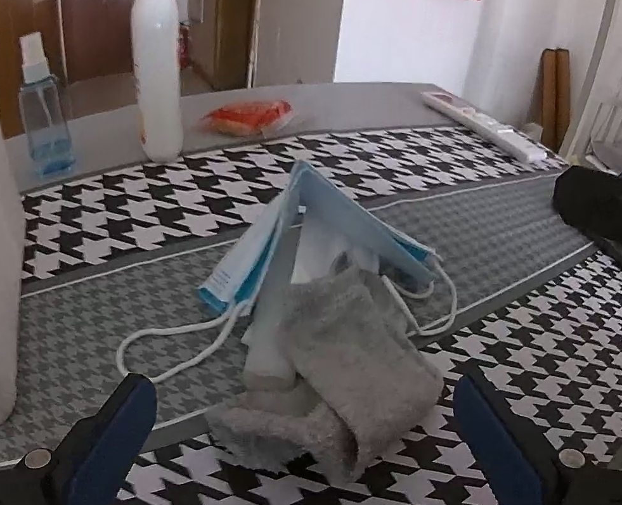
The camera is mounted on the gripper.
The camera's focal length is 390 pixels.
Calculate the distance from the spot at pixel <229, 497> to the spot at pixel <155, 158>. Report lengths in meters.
Roughly 0.269 m
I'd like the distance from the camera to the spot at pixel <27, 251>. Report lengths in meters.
Roughly 0.214 m
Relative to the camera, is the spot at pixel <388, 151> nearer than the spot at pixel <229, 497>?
No
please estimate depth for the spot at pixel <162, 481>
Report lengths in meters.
Roughly 0.126 m
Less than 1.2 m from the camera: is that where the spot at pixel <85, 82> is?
No
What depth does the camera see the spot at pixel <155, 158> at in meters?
Roughly 0.305 m
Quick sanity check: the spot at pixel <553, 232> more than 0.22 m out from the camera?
Yes
